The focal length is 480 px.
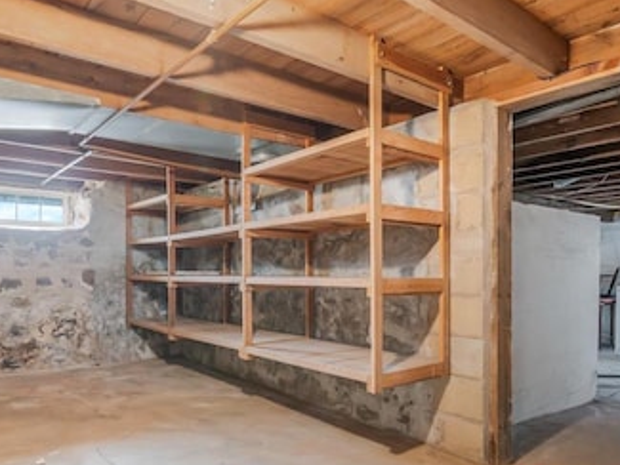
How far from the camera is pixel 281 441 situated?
8.89 ft

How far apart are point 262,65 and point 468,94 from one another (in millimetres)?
1141

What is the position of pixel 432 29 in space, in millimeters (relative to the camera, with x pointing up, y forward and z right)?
(893, 2422, 502)

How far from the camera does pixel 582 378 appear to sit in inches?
164

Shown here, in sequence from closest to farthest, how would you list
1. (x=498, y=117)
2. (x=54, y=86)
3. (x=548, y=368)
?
(x=54, y=86), (x=498, y=117), (x=548, y=368)

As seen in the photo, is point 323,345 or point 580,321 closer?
point 323,345

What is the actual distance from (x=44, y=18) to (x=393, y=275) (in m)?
2.32

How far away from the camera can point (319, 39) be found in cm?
222

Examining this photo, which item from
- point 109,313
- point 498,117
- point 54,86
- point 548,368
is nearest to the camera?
point 54,86

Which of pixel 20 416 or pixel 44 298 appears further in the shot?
pixel 44 298

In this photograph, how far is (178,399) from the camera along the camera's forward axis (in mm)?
3476

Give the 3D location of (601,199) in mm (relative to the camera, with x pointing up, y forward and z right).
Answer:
(347, 7098, 3580)

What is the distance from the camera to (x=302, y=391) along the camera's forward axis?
3664 millimetres

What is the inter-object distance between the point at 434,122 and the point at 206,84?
4.29ft

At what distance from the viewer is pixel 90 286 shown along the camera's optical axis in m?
4.59

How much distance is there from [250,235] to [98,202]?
2.43m

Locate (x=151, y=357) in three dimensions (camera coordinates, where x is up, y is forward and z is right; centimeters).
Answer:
(-141, 498, -179)

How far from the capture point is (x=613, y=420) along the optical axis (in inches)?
146

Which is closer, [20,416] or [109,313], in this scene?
[20,416]

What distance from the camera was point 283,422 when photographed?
307 cm

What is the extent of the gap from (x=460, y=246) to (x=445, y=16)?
128cm

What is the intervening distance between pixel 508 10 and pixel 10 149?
11.4 feet

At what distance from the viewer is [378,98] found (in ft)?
8.01
